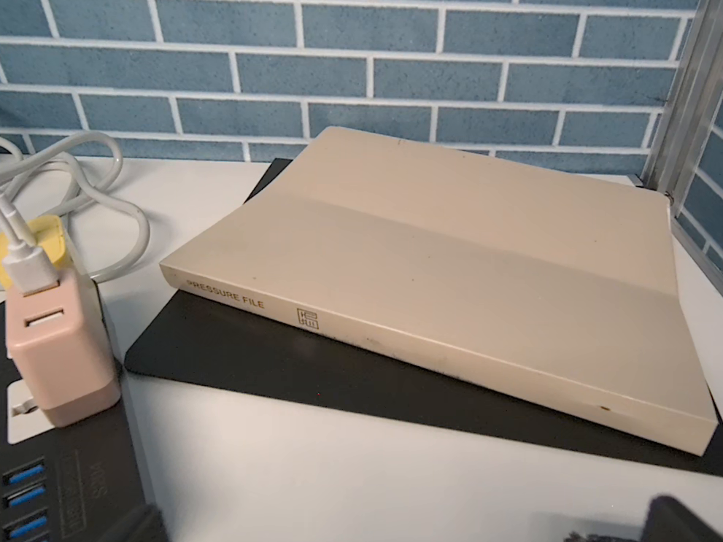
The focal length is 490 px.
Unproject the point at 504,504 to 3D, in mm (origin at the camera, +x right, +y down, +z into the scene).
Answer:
(63, 94, 219)

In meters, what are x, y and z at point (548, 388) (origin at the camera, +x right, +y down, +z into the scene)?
(0.092, 0.053, 0.238)

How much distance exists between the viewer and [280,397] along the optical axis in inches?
10.09

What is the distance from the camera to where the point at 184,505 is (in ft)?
0.719

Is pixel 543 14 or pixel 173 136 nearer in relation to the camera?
pixel 543 14

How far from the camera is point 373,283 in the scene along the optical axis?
0.940 feet

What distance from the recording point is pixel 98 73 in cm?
47.0

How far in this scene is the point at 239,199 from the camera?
42.4cm

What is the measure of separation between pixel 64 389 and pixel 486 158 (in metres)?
0.346

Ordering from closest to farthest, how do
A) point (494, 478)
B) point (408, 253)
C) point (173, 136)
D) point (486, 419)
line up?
point (494, 478) → point (486, 419) → point (408, 253) → point (173, 136)

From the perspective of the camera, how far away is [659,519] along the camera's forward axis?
0.089 m

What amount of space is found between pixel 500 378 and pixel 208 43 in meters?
0.387

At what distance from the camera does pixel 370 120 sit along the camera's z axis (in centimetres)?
47.6

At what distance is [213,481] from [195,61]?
0.372 meters

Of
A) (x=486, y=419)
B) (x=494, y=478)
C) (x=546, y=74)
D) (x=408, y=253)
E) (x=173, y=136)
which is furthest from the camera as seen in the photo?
(x=173, y=136)

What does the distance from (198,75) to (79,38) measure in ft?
0.348

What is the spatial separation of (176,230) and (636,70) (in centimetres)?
41.3

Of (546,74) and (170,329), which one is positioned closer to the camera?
(170,329)

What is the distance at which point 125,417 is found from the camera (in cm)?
20.9

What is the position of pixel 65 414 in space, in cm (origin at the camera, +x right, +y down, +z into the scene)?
(-11.6, 5.2, 20.4)

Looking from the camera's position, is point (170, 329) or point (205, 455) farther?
point (170, 329)

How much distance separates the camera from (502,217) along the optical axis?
0.352 metres

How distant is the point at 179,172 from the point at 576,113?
37.4 centimetres
